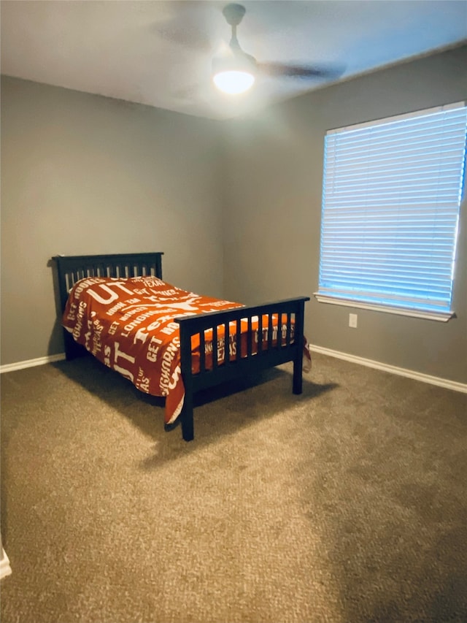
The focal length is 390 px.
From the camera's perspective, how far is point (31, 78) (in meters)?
2.96

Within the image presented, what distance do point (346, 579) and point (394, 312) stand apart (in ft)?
7.01

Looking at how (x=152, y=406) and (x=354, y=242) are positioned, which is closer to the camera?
(x=152, y=406)

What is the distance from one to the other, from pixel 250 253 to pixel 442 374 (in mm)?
2188

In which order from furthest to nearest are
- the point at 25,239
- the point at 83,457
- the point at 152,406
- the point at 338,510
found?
the point at 25,239 → the point at 152,406 → the point at 83,457 → the point at 338,510

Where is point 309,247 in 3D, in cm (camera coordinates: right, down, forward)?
(71, -59, 362)

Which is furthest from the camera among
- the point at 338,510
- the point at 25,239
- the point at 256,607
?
the point at 25,239

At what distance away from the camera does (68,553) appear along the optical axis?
143cm

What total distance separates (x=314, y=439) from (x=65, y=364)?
7.38 feet

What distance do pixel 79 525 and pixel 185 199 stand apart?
3.27m

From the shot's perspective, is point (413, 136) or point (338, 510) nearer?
point (338, 510)

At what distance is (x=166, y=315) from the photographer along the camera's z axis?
265 cm

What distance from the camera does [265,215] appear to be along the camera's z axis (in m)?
3.94

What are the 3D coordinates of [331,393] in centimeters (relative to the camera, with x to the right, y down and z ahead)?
(70, 58, 276)

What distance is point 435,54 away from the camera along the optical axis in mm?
2596

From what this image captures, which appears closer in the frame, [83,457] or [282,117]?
[83,457]

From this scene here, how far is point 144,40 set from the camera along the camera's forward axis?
237 cm

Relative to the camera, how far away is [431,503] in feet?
5.49

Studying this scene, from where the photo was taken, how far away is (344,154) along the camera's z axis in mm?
3238

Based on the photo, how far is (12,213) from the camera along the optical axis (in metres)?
3.05

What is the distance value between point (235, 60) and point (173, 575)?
251 cm

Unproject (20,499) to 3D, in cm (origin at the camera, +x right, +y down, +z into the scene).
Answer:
(-93, 83, 170)

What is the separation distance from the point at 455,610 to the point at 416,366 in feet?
6.48
